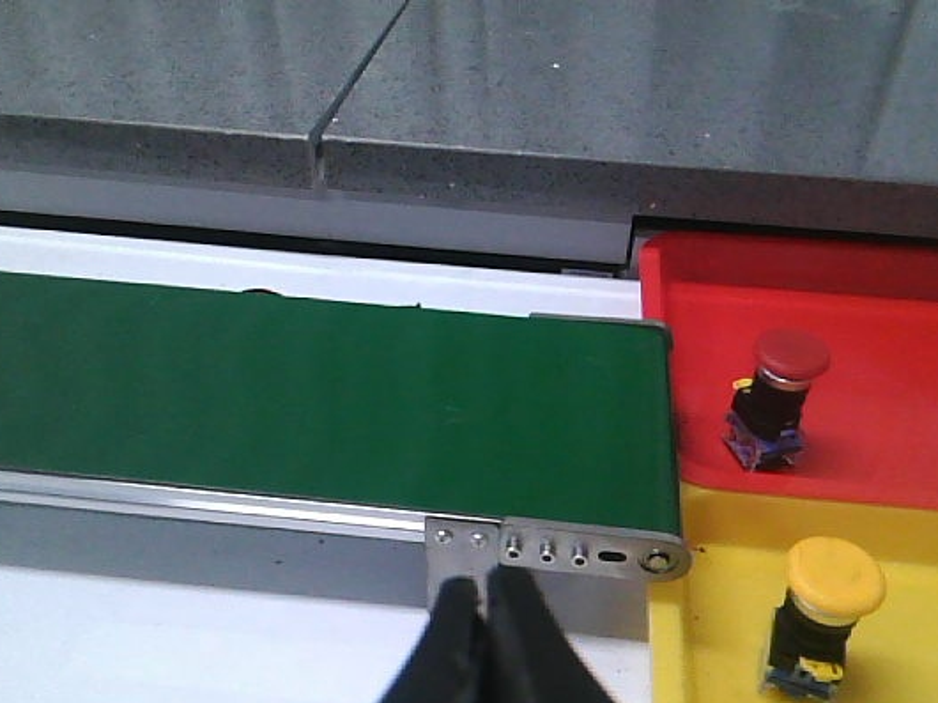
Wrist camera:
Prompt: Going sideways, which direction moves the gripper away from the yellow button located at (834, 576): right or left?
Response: left

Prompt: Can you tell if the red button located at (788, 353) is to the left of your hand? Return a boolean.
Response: False

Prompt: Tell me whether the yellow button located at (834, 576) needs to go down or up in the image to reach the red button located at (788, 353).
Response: up

